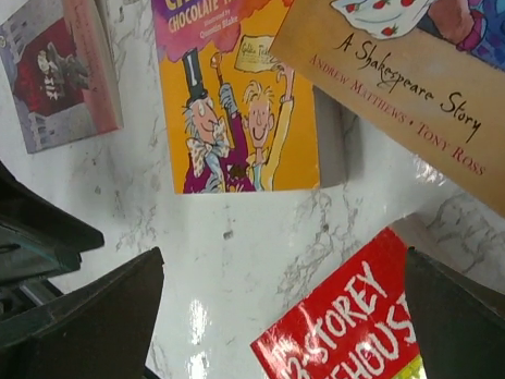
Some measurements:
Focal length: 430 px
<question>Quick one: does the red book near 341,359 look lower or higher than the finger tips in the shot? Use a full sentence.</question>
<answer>In the shot, the red book near 341,359 appears lower than the finger tips.</answer>
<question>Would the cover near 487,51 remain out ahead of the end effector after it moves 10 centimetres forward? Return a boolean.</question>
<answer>False</answer>
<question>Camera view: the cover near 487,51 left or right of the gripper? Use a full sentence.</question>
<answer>For alignment with the cover near 487,51, the direction of travel is right.</answer>
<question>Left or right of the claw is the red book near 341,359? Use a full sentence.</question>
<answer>The lateral correction needed for the red book near 341,359 is to the right.</answer>
